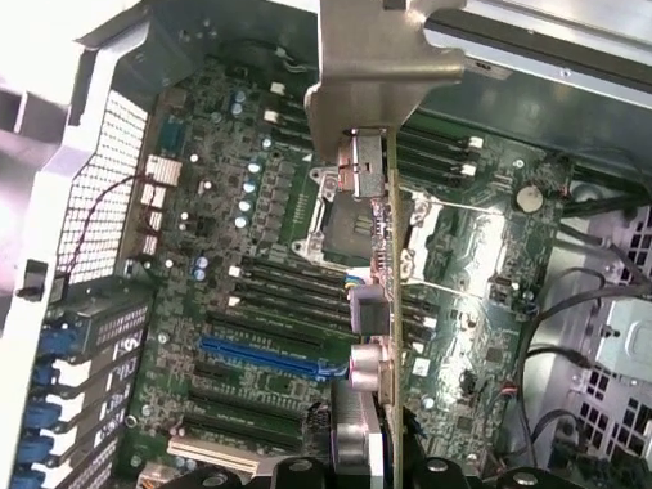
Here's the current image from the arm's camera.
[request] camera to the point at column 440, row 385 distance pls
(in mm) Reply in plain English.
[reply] It's about 386 millimeters away.
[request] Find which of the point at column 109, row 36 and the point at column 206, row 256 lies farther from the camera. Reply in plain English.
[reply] The point at column 206, row 256.
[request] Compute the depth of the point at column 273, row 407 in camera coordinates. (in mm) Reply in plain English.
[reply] Roughly 385 millimeters from the viewpoint.
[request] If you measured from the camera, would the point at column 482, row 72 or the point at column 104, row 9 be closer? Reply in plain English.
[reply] It's the point at column 104, row 9.
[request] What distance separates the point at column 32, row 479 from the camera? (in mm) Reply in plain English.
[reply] Estimated at 268 millimeters.
